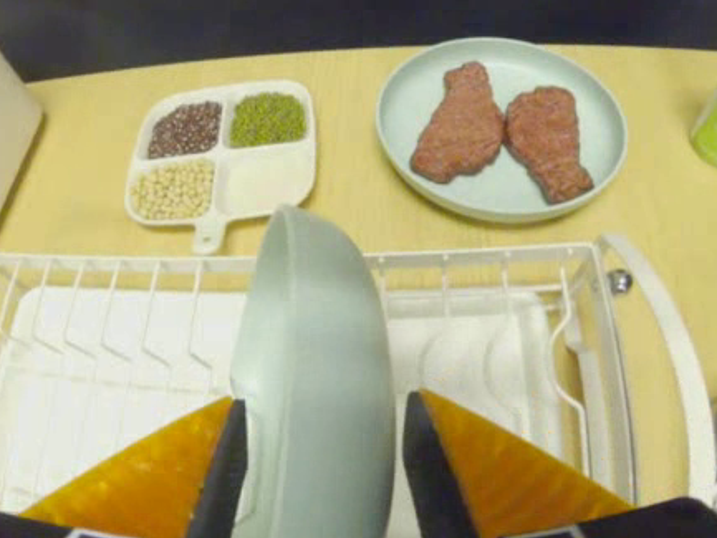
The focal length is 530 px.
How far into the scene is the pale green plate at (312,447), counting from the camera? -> 11.7 cm.
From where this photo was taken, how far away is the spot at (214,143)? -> 43.6 cm.
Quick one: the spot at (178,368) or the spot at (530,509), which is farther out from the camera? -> The spot at (178,368).
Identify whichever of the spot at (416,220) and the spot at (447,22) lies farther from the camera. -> The spot at (447,22).
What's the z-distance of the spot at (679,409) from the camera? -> 29.6 cm.
